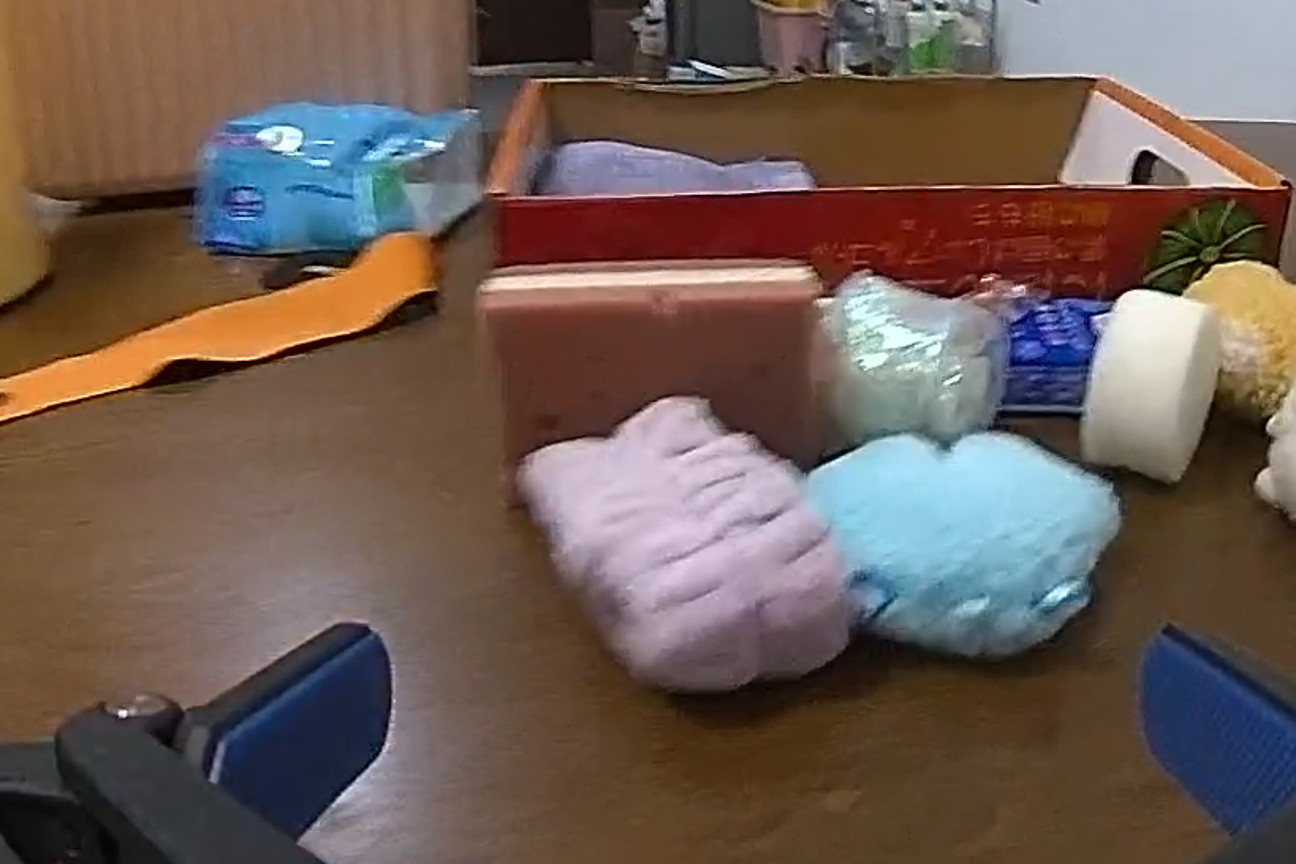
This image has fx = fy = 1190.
Input: With pixel x increasing to the right, is the blue tissue pack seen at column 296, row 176's x-coordinate minus the image centre's x positive or negative?
A. positive
B. negative
Output: B
Input: For someone being photographed and looking back at this camera, is the blue tissue pack on their left or right?
A. right
B. left
Output: A
